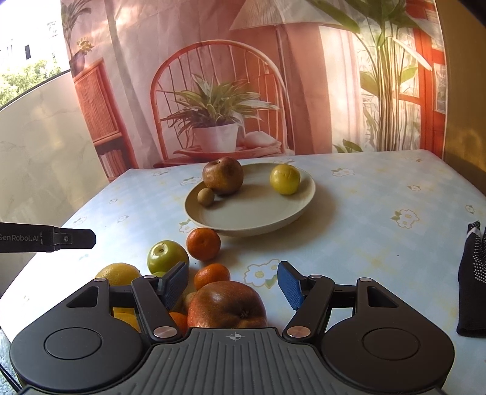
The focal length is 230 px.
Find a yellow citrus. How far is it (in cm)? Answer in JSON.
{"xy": [118, 273], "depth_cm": 20.2}
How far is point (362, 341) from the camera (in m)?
0.05
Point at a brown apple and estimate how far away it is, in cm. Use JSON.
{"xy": [223, 176], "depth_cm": 35.0}
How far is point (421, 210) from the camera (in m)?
0.24
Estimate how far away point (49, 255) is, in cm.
34.6
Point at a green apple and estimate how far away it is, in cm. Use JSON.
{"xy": [166, 255], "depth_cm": 22.7}
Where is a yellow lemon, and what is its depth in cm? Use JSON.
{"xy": [285, 179], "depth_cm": 32.1}
